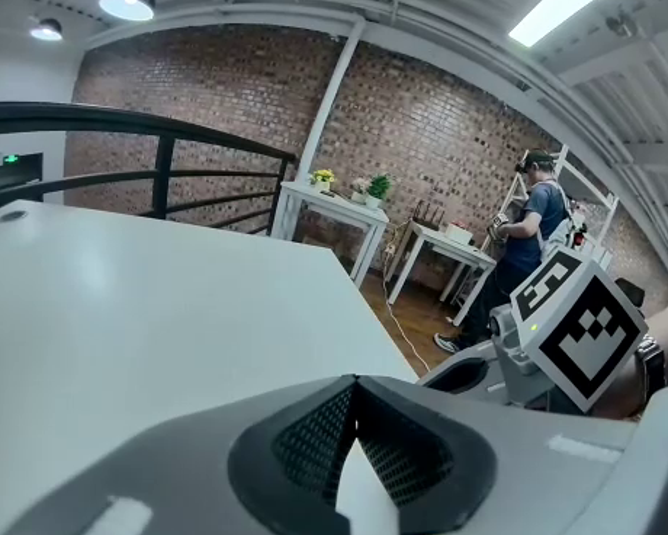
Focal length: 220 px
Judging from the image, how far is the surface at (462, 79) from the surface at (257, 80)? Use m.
2.19
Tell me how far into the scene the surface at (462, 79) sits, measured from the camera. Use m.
1.64
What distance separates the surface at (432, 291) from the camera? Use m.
2.53
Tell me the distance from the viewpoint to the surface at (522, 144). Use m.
1.74
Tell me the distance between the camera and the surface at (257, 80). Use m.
1.97
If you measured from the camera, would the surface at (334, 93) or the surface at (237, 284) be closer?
surface at (237, 284)
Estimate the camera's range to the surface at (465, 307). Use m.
1.94
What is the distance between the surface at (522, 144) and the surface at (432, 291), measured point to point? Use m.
2.05
